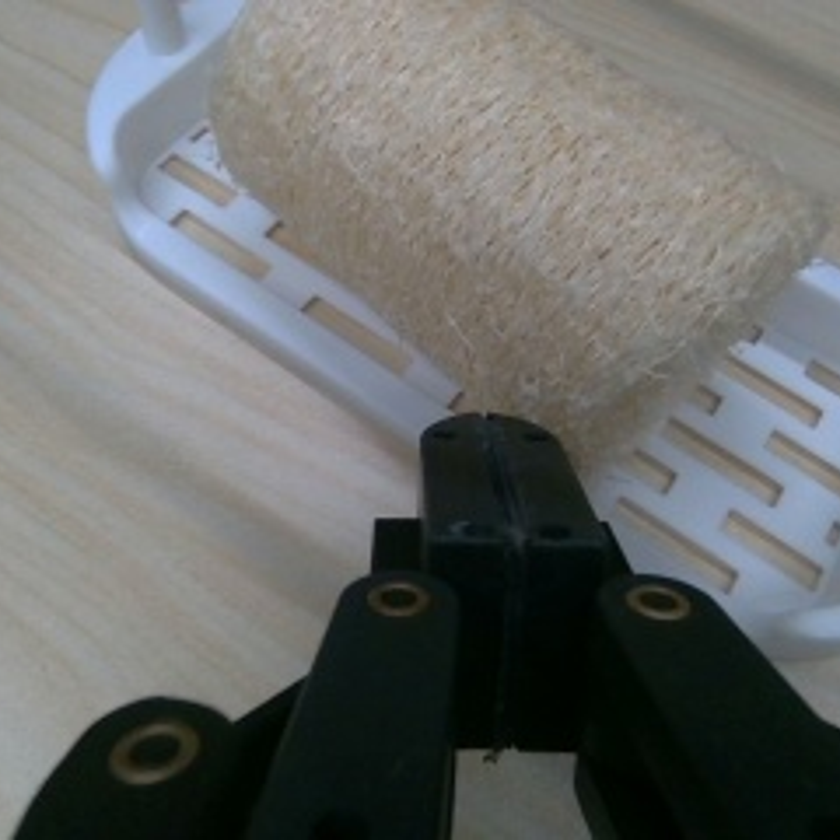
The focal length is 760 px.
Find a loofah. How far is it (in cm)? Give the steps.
Position in the image: (551, 225)
Edges: (231, 40), (719, 349)
Size in pixels = √((719 − 231)² + (349 − 40)²) = 578 px
Real size ≈ 8.0 cm
Distance from the camera = focal length × real size ÷ size in pixels = 760 × 8.0 ÷ 578 = 10.5 cm
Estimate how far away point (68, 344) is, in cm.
13.3
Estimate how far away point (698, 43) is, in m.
0.17
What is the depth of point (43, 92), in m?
0.16
